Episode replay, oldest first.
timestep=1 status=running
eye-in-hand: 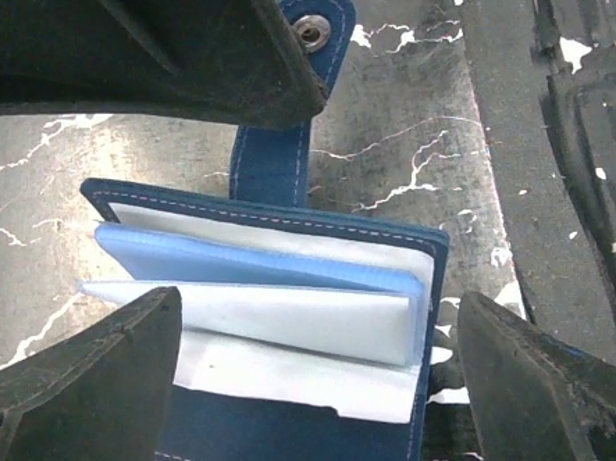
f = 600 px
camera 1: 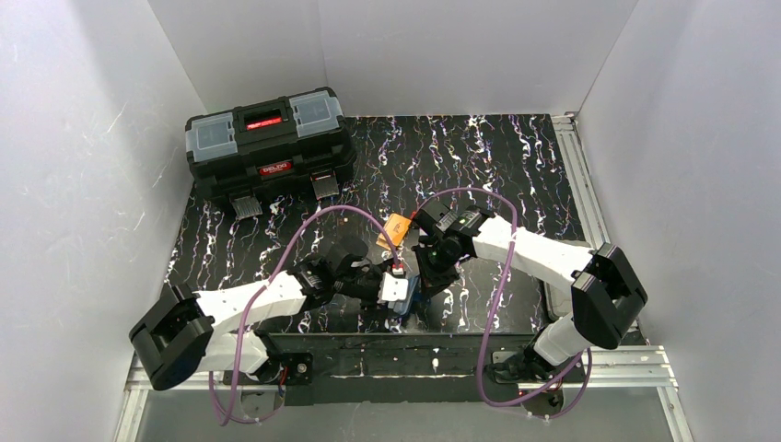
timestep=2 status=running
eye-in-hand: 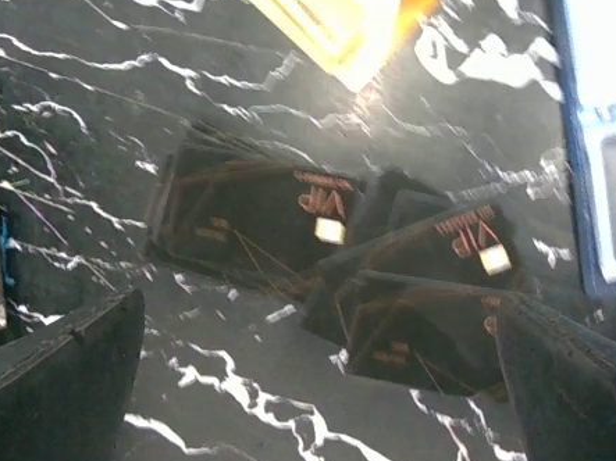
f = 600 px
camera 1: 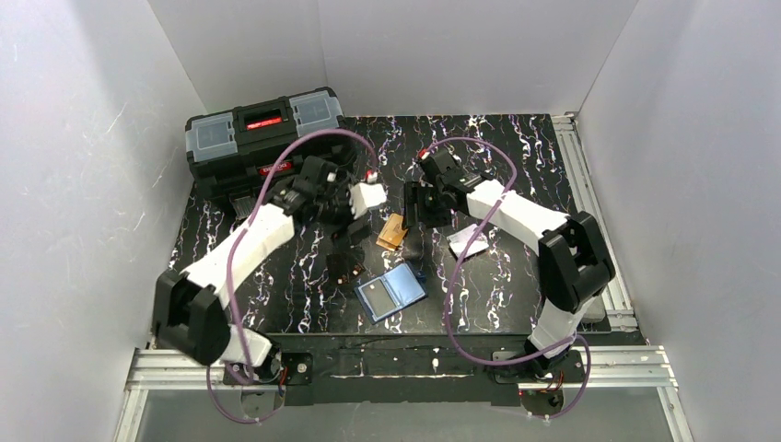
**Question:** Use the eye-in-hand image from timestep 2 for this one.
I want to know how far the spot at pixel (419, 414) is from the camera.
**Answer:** 28.9 centimetres

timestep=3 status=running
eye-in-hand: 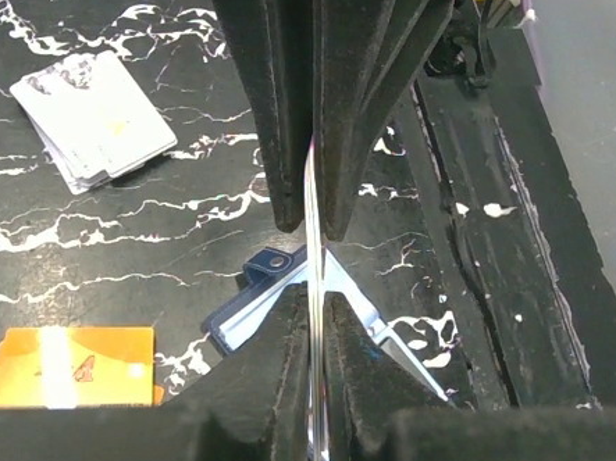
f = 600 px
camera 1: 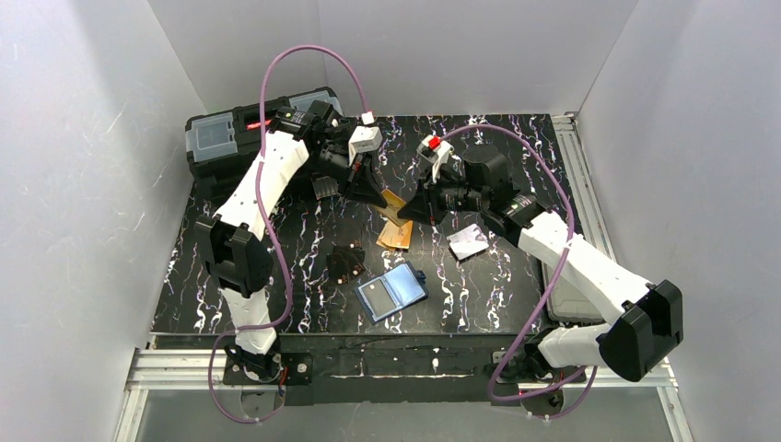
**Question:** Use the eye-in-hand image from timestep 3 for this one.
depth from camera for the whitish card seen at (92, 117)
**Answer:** 41.9 centimetres

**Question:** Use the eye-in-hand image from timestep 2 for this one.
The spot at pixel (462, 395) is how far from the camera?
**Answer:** 28.0 centimetres

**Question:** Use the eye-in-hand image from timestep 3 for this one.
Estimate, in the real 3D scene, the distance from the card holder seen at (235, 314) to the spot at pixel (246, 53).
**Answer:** 27.9 centimetres

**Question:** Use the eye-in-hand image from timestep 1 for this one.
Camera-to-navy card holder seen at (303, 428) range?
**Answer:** 16.5 centimetres

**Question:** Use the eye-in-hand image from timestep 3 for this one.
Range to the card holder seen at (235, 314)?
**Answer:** 39.9 centimetres

